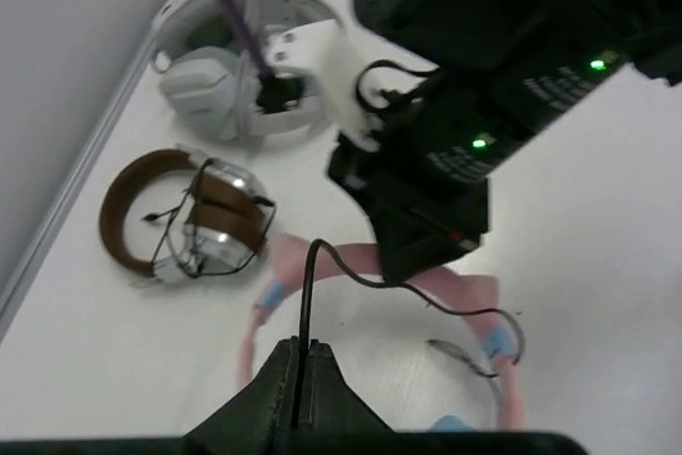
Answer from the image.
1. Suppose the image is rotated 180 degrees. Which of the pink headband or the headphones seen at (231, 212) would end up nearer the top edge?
The pink headband.
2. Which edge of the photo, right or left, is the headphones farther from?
Right.
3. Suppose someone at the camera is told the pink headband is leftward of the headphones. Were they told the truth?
No.
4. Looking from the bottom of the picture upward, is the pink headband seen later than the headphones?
No.
